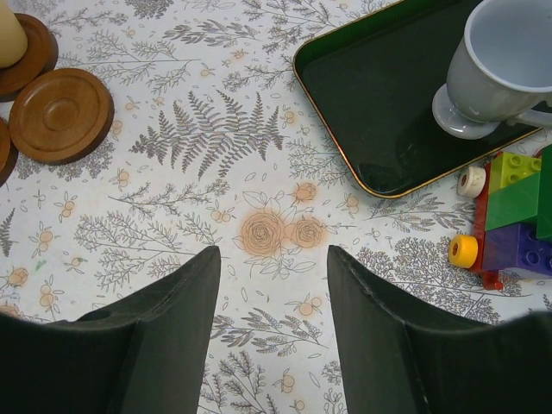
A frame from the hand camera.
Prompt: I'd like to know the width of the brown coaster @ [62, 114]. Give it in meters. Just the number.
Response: 0.107

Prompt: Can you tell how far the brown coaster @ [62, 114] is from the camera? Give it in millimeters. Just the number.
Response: 356

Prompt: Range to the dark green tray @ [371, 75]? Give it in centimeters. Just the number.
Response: 34.5

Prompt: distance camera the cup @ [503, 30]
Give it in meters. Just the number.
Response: 0.254

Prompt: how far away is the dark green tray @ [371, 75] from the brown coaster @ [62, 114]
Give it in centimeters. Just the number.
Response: 32.6

